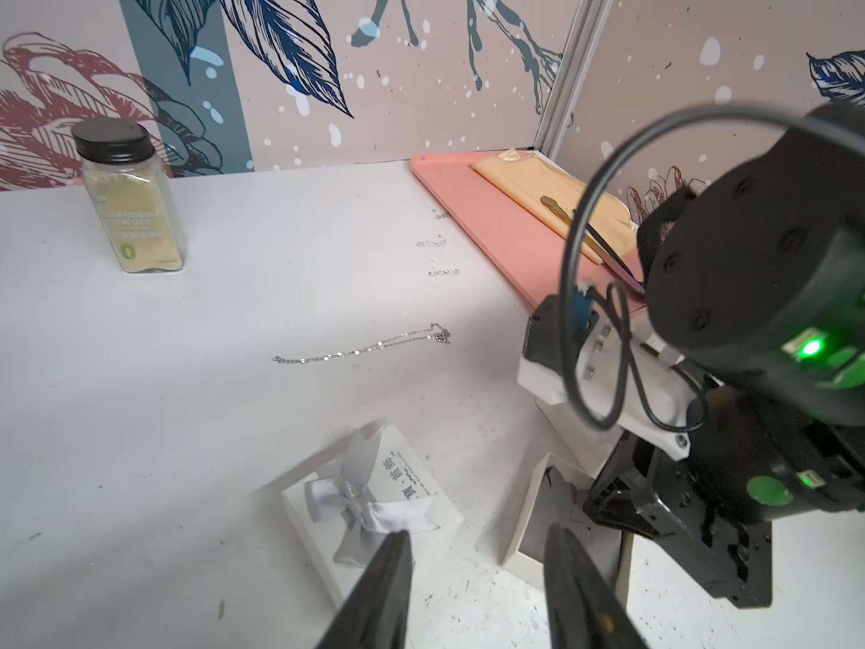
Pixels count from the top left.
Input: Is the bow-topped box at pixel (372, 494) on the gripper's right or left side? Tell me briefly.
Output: Horizontally, the bow-topped box at pixel (372, 494) is offset from the gripper to the left.
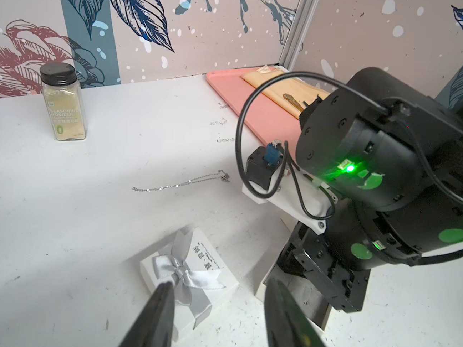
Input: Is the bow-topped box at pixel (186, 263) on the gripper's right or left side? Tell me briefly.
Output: Horizontally, the bow-topped box at pixel (186, 263) is offset from the gripper to the left.
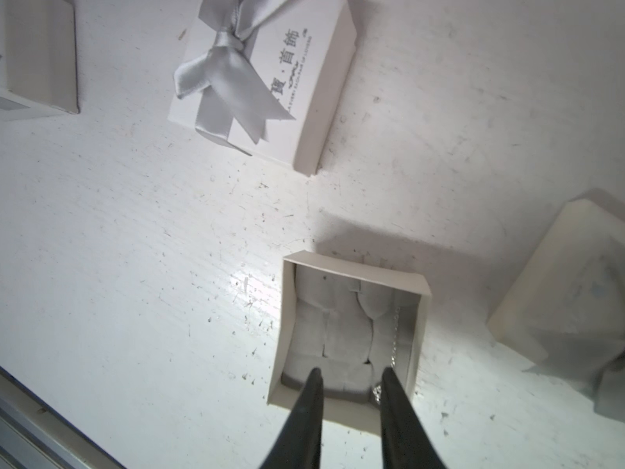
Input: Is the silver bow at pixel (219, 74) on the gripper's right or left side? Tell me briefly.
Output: Horizontally, the silver bow at pixel (219, 74) is offset from the gripper to the left.
